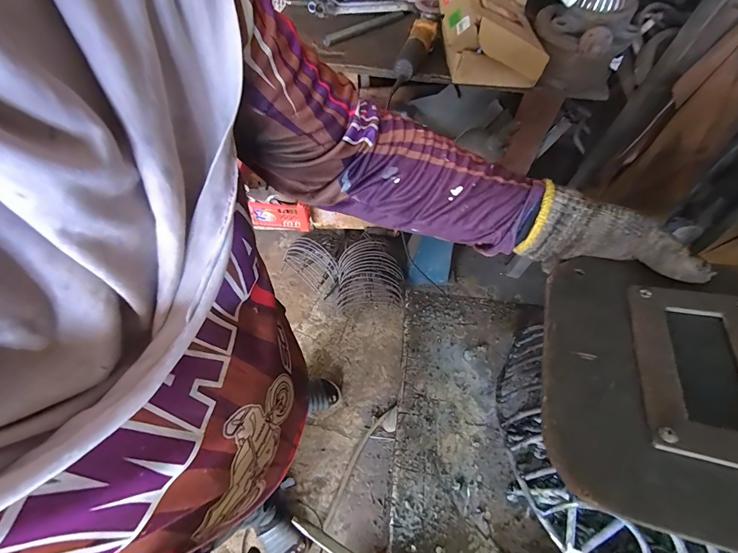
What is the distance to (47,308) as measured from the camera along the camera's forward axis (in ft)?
0.489

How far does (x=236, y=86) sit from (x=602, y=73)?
3.595 feet

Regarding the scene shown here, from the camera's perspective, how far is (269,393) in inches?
11.00

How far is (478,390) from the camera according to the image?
14.83 inches

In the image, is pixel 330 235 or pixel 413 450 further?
pixel 330 235

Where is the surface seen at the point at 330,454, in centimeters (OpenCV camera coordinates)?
(-12.6, 58.3, 113.0)

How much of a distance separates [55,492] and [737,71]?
3.204ft

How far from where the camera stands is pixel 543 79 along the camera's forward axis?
877mm

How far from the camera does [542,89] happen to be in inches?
34.11

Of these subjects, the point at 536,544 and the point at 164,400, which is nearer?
the point at 164,400

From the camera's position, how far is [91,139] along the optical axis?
0.130 m

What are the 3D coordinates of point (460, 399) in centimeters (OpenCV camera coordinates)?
(9.9, 13.3, 37.1)

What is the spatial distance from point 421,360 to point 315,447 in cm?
91.5

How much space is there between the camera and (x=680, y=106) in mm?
633

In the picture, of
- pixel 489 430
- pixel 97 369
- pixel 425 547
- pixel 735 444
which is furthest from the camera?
pixel 489 430

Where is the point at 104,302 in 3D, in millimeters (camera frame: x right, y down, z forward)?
(-123, 12, 160)

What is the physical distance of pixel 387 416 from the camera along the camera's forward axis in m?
1.183

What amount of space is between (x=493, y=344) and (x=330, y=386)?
923 mm

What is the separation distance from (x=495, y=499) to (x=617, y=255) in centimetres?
25.7

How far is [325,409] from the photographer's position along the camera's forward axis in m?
1.189

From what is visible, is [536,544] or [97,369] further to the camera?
[536,544]

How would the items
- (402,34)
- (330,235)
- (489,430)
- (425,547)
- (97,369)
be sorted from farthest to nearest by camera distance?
(330,235)
(402,34)
(489,430)
(425,547)
(97,369)

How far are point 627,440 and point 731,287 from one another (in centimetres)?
16.1
